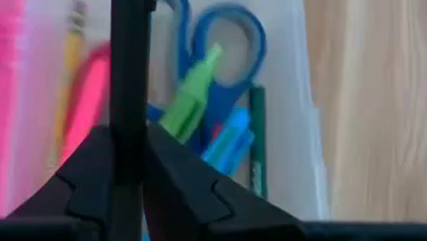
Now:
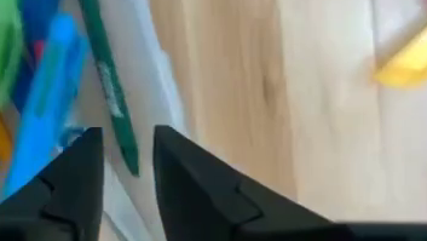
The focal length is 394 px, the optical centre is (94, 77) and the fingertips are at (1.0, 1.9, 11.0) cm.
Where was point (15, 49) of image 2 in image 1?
[194, 121]
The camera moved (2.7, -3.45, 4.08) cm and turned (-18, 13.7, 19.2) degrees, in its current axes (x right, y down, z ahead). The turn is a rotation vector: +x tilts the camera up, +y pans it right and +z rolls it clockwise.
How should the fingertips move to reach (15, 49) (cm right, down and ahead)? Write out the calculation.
Match in image 1: (194, 121)
Lens distortion: small
Corrected for the turn = (194, 121) rotated by (18, -13.7, -19.2) degrees = (88, -21)
Disparity in x = 88 - 15 = 73 px
Pixels from centre = 88 - 94 = -6 px
Depth = (focal length * move right - pixels from centre * move ahead) / disparity = (394 * 2.7 - (-6) * 4.08) / 73 = (1063.8 - (-24.48)) / 73 = 1088.28 / 73 = 14.9 cm
Right of the camera = (x - centre x) * depth / focal length = (15 - 94) * 14.9 / 394 = -3.0 cm
Down from the camera = (y - centre y) * depth / focal length = (49 - 77) * 14.9 / 394 = -1.1 cm
From the fingertips = (right, down, depth) - fingertips = (-3.0, -1.1, 14.9) - (1.0, 1.9, 11.0) = (-4.0, -3.0, 3.9) cm
Is that point where the fingertips would close? no
